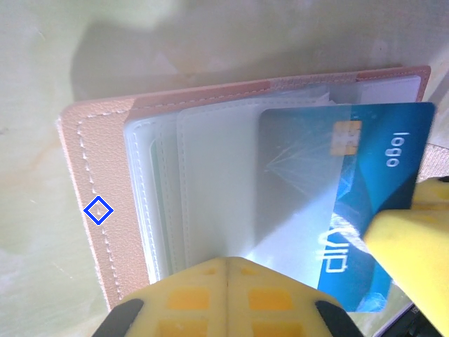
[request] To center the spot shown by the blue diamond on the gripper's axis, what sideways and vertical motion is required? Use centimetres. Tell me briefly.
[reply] Shift it 3.2 centimetres left and 3.0 centimetres up.
